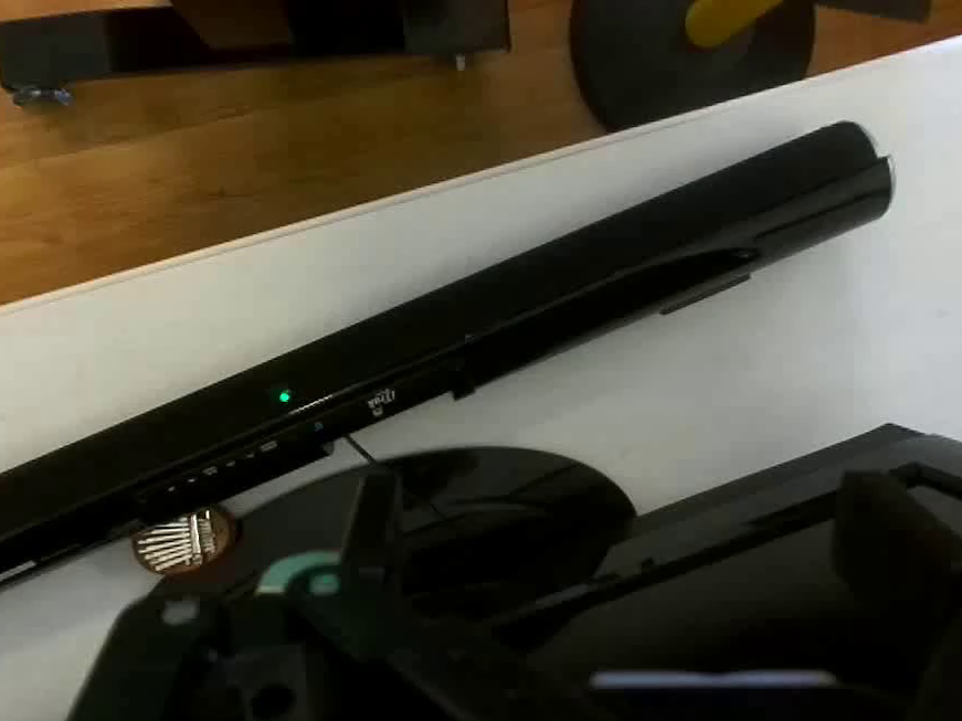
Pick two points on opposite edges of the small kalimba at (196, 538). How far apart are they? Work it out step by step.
Actual size ≈ 7.3 cm
Endpoints: (137, 560), (237, 524)
Apparent size = √((237 - 137)² + (560 - 524)²) = 106 px
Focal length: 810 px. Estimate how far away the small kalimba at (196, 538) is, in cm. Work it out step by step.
Depth = focal length · actual size / apparent size = 810 · 7.3 / 106 = 55.8 cm
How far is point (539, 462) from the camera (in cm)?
59.4
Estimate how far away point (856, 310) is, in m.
0.60
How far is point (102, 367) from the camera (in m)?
0.56
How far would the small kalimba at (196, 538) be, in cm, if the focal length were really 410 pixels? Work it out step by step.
Depth = focal length · actual size / apparent size = 410 · 7.3 / 106 = 28.2 cm
